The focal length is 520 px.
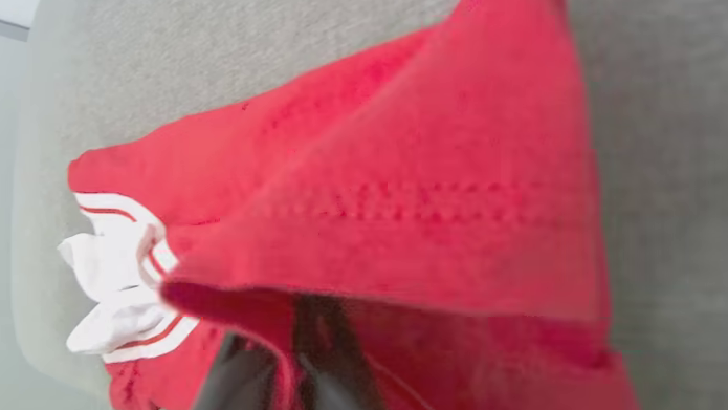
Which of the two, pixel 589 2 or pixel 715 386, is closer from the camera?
pixel 715 386

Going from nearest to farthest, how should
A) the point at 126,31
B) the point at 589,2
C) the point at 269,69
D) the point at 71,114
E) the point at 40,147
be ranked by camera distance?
1. the point at 589,2
2. the point at 269,69
3. the point at 126,31
4. the point at 71,114
5. the point at 40,147

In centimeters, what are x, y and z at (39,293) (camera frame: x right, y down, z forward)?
(-33.1, 8.8, 47.5)

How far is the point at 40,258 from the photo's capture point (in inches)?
18.86

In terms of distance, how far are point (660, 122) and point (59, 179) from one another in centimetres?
47.7

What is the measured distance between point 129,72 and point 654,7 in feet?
1.047

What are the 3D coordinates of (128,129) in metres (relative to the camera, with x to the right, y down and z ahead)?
(-0.164, -0.054, 0.343)

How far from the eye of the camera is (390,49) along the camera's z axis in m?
0.180

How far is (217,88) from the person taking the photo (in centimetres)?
26.5

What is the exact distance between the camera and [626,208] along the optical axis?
14.0cm

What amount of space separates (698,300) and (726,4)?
0.067 meters

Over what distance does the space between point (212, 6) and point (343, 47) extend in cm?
11.2

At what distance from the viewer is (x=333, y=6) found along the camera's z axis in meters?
0.210

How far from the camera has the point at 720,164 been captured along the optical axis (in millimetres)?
129

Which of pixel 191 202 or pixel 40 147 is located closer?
pixel 191 202

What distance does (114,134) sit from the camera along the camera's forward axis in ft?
1.177

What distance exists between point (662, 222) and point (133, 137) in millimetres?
304

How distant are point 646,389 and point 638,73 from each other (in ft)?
0.259

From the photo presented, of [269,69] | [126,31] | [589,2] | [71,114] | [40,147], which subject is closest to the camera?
[589,2]

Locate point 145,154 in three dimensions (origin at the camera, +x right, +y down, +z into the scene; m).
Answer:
(-0.134, -0.032, 0.302)

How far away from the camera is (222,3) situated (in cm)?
26.8

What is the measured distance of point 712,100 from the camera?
0.130 m
